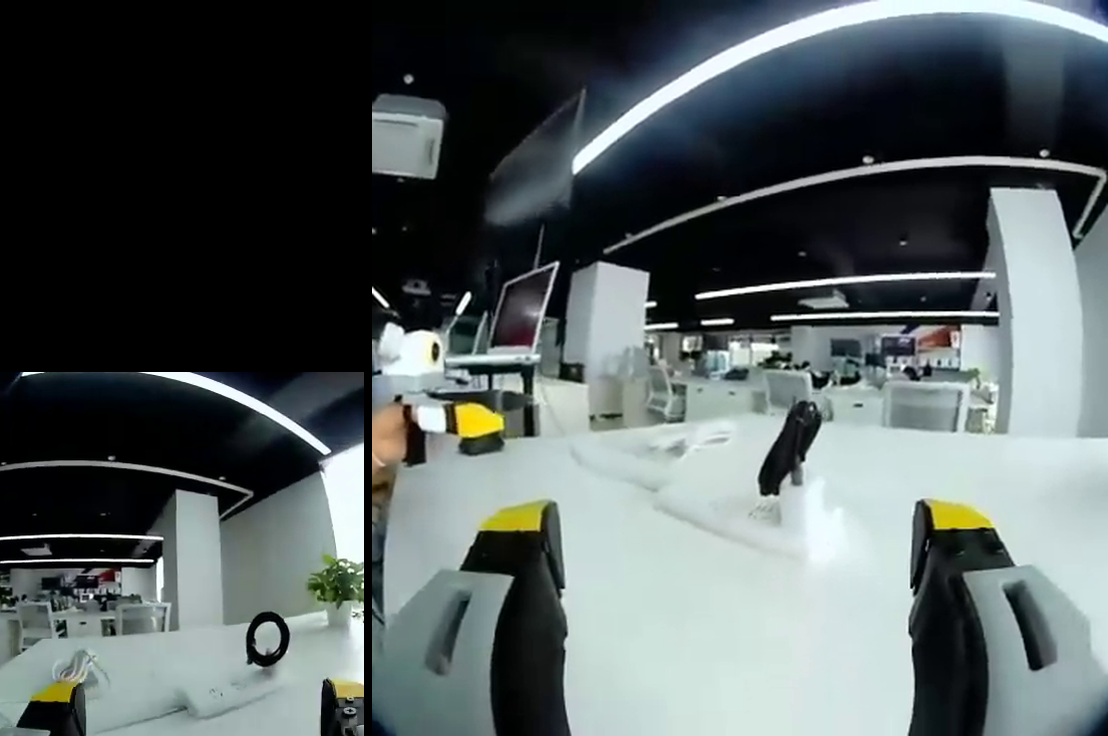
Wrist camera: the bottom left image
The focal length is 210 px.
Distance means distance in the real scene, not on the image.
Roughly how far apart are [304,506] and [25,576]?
5832mm

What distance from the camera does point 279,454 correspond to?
243.8 cm

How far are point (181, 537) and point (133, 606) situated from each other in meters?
1.58

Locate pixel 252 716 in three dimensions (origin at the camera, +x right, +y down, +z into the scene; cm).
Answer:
(9.7, 22.6, 22.3)

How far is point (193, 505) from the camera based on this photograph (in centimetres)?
315.9

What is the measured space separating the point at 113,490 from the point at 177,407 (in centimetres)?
188.7

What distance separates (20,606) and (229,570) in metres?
3.19

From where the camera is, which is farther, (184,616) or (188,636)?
(184,616)

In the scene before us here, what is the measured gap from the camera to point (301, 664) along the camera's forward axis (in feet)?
1.32

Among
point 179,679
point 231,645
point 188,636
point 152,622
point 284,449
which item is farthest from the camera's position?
point 284,449

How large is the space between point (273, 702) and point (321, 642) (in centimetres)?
45.6

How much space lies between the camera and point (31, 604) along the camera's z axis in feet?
5.71

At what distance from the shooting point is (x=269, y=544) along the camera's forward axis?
2.91 metres

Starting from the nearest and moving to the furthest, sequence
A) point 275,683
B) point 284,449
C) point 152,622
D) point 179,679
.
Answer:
point 275,683 < point 179,679 < point 152,622 < point 284,449

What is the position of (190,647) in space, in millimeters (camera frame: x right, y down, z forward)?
(25, 319, 681)

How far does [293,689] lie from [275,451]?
2857 millimetres

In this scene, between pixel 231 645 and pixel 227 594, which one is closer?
pixel 231 645

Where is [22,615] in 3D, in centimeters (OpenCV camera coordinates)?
(-167.6, 54.4, 168.5)

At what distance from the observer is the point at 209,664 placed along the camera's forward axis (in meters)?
0.48

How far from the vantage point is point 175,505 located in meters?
3.12

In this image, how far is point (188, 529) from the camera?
304.7cm

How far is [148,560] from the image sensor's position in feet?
17.59
